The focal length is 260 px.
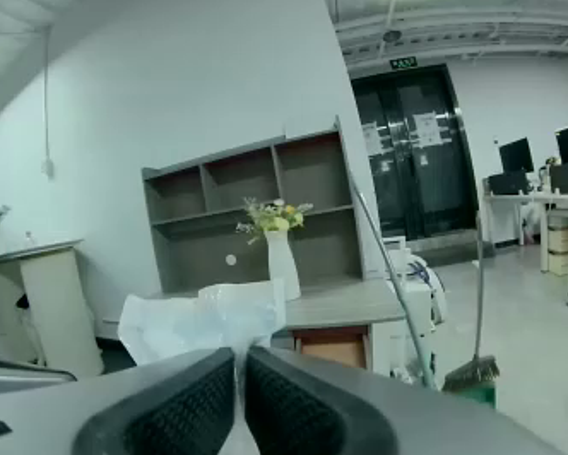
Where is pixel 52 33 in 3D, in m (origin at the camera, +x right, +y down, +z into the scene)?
(-1.865, -1.678, 1.311)

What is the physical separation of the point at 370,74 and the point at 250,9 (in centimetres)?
297.8

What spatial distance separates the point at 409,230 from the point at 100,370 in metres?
3.80

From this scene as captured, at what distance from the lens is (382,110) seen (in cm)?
351.6

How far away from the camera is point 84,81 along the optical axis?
1.26 metres

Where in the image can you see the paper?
(197, 320)

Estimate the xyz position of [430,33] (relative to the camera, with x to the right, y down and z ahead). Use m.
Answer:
(1.931, -2.384, 2.668)

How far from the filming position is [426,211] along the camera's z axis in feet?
11.57

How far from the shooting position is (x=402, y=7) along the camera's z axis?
6.913ft

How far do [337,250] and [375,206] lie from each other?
0.764ft

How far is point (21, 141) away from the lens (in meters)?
1.44

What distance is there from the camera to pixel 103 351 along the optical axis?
4.333 ft

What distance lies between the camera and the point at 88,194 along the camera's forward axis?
131.0 centimetres

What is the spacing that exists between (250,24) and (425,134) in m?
3.23

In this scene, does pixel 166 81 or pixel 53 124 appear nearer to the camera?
pixel 166 81

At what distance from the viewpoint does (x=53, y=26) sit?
1.31 m

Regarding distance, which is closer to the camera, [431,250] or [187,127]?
[187,127]

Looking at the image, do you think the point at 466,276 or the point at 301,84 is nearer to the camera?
the point at 301,84
